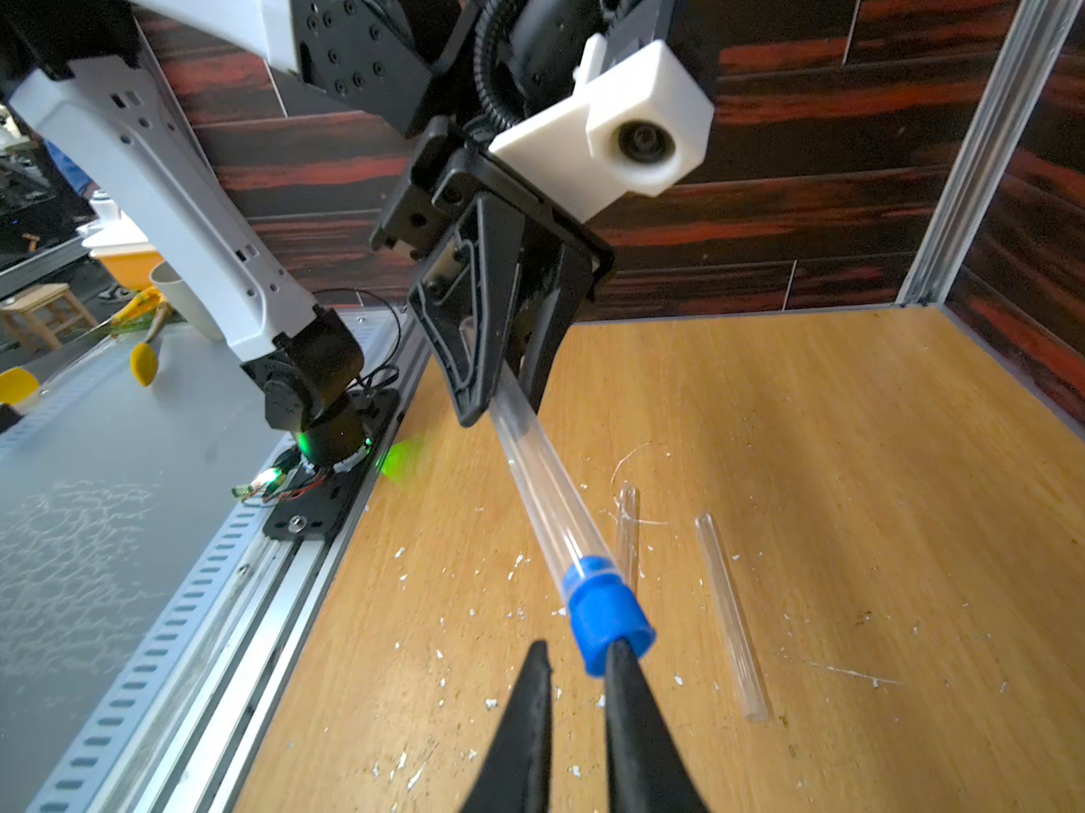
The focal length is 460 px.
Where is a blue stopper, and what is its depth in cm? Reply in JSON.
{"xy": [602, 611], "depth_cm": 9.6}
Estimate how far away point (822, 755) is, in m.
0.279
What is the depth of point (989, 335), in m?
0.563
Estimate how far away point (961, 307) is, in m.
0.605
